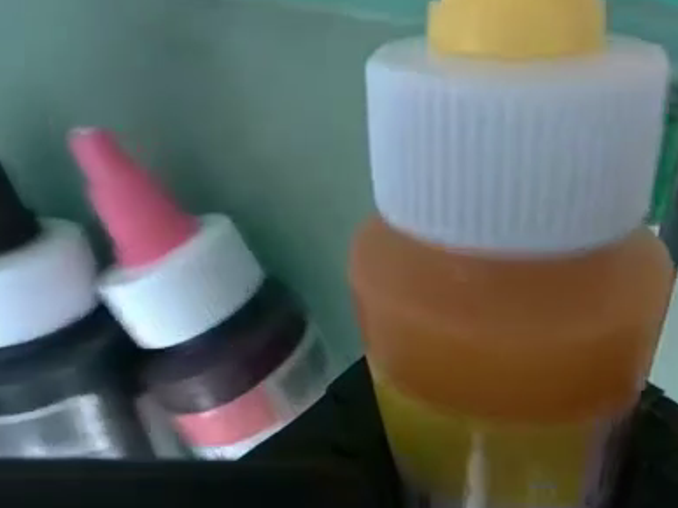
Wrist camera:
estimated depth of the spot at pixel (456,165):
5.7 centimeters
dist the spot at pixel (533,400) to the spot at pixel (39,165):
11.1 centimeters
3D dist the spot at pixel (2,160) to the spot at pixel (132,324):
4.6 centimeters
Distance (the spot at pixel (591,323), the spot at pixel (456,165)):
2.2 centimeters
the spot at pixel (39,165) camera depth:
12.5 centimeters
